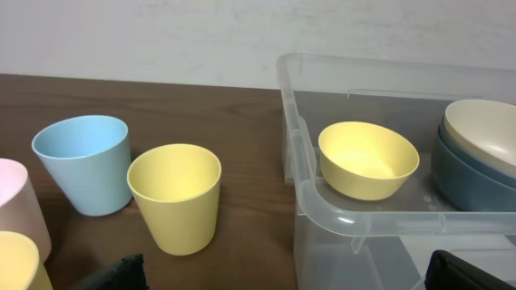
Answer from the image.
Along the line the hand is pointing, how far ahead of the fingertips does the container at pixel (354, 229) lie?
Approx. 0.054 m.

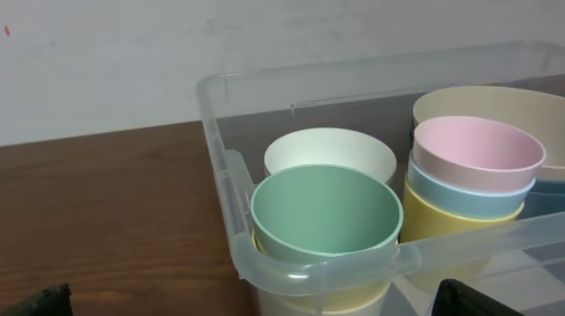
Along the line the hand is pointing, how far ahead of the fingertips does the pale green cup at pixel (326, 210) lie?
Approx. 0.128 m.

